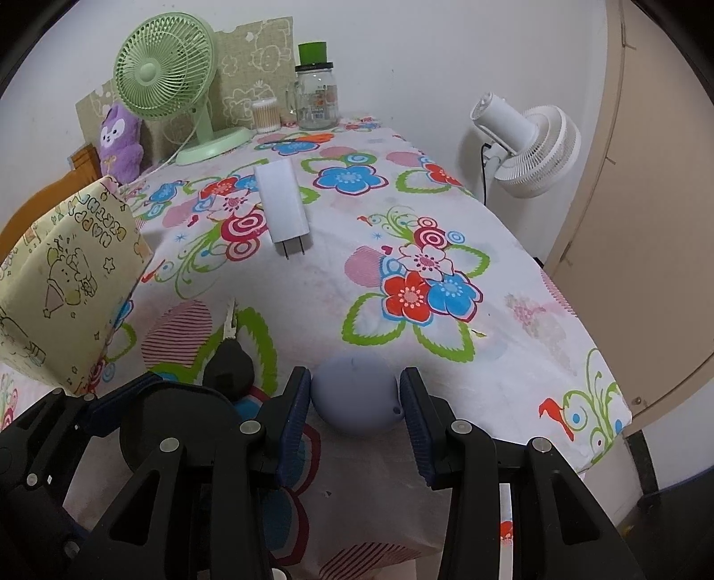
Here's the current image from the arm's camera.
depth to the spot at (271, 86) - 17.9 in
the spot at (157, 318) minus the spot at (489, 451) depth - 4.0 in
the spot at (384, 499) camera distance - 3.8 in
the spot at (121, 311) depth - 6.7 in
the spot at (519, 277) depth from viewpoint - 7.0 in
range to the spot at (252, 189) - 11.1 in
